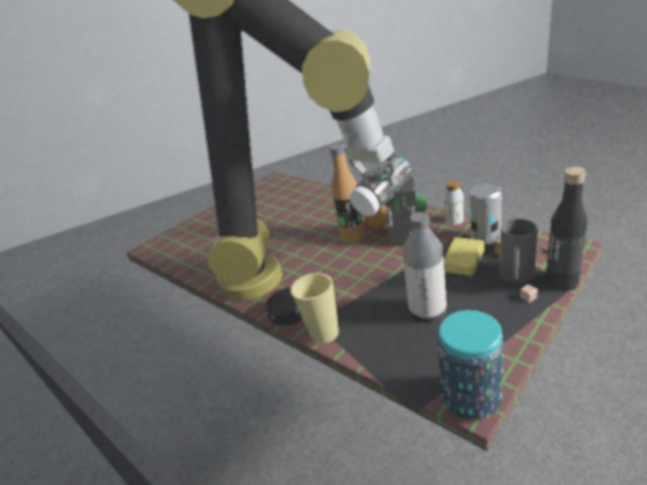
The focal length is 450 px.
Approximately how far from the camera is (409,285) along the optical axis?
78.6 cm

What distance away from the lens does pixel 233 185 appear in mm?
868

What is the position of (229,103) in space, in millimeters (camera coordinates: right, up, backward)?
(-157, 233, -790)

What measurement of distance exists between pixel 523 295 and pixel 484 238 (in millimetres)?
195

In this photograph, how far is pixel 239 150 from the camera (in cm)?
83.9

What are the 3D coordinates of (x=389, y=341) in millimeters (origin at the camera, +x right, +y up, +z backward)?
(118, -177, -791)

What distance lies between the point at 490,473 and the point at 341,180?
36.82 inches

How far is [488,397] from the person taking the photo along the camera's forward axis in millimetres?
595

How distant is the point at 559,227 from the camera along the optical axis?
746 millimetres

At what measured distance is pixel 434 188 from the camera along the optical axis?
109.85 inches

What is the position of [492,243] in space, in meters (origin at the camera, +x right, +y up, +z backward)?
(0.378, -0.003, -0.977)

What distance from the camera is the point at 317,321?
78.7 cm

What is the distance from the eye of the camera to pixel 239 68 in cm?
77.7

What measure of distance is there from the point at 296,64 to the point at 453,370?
20.44 inches

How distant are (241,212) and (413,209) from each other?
0.37 m

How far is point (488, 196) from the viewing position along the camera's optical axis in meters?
0.92

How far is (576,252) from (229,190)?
2.107ft
